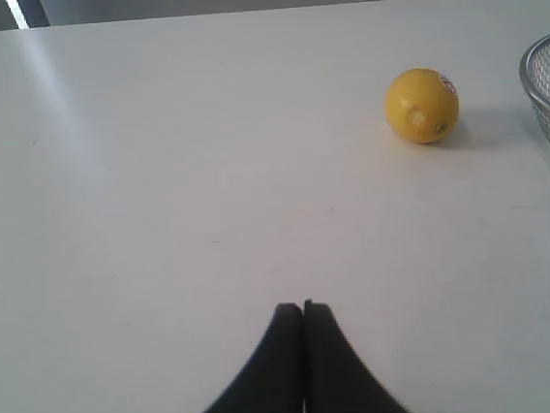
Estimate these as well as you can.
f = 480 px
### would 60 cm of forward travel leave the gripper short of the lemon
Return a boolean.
false

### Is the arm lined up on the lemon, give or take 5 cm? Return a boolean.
false

